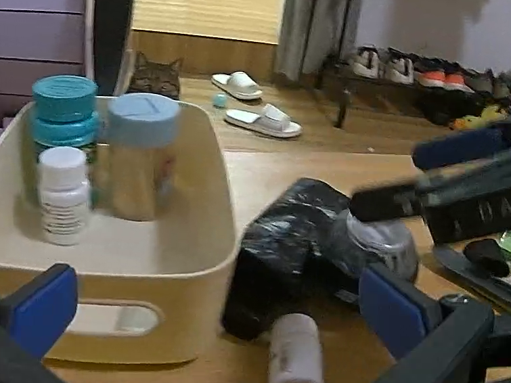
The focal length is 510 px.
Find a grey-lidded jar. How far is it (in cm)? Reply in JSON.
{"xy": [386, 239], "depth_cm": 28.3}
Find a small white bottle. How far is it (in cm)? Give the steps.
Location: (63, 195)
Endpoints: (38, 196), (91, 195)
Apparent size = sqrt((91 - 38)**2 + (196 - 195)**2) = 53 px
Physical size ~ 3.4 cm
Depth = focal length * physical size / apparent size = 510 * 3.4 / 53 = 32.7 cm
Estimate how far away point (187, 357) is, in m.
0.24
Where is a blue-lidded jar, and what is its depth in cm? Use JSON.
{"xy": [143, 158], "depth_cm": 33.6}
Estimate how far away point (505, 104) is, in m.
1.95
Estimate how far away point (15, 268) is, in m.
0.20
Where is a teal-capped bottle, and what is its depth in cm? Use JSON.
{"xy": [65, 118], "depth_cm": 32.2}
